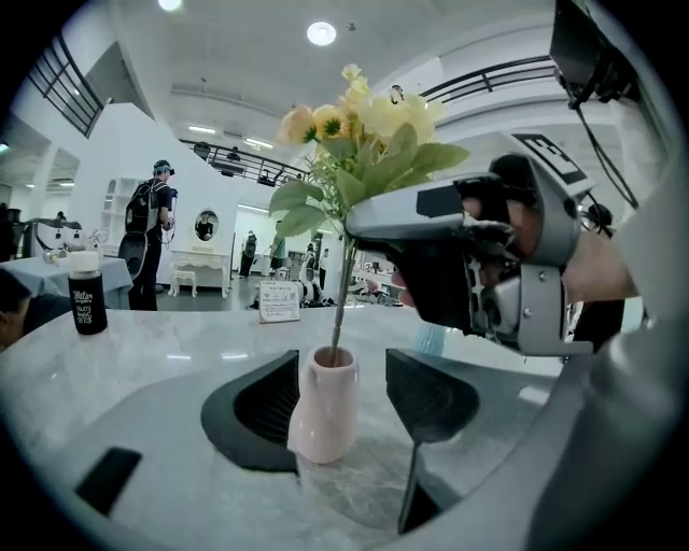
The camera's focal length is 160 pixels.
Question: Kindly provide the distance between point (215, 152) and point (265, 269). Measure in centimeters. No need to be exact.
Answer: 374 cm

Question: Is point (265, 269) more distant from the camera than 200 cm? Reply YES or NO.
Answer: YES

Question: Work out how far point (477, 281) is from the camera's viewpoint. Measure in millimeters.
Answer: 116 mm

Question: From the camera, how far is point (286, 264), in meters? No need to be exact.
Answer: 4.44 m

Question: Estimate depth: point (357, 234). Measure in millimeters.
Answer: 125 mm

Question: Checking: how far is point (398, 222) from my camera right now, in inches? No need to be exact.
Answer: 4 in

